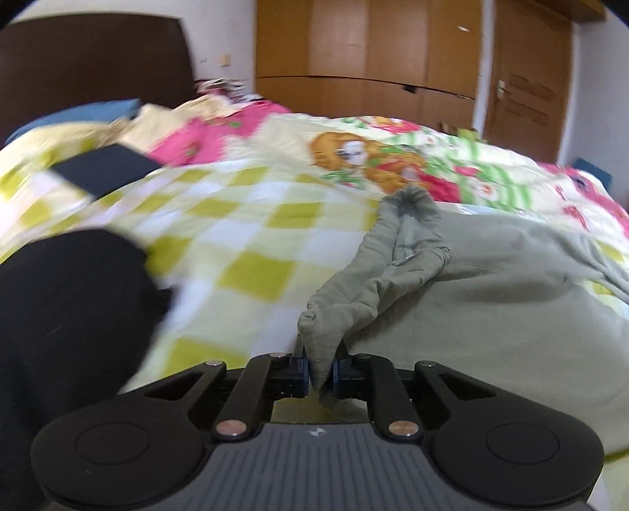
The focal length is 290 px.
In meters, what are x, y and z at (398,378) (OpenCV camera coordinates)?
(0.025, 0.033, 0.083)

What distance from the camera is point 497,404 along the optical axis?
0.205 feet

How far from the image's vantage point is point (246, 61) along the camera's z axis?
5.538 ft

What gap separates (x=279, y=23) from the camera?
61.72 inches

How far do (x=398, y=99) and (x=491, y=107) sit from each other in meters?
1.063

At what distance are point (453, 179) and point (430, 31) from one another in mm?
1800

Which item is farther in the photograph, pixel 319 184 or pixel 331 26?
pixel 331 26

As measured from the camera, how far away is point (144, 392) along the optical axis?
0.226ft

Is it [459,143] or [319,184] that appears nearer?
[319,184]

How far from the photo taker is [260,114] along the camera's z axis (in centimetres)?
88.3

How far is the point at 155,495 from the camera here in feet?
0.114

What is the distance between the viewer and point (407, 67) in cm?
160.4

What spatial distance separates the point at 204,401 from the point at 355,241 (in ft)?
0.769

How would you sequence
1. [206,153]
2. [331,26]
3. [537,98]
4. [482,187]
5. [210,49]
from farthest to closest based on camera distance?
[537,98]
[331,26]
[210,49]
[206,153]
[482,187]

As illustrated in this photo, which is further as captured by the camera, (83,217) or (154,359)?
(83,217)

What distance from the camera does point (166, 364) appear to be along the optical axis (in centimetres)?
17.2

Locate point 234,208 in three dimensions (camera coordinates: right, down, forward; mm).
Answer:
(-103, -78, 355)

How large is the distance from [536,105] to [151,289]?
313.8 cm

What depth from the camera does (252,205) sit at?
36.4 centimetres

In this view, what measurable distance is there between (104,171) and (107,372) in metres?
0.487

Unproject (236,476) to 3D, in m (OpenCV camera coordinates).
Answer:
(-0.015, 0.040, 0.045)

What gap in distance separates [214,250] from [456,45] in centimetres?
220.1

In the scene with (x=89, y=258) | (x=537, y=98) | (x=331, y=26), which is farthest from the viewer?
(x=537, y=98)
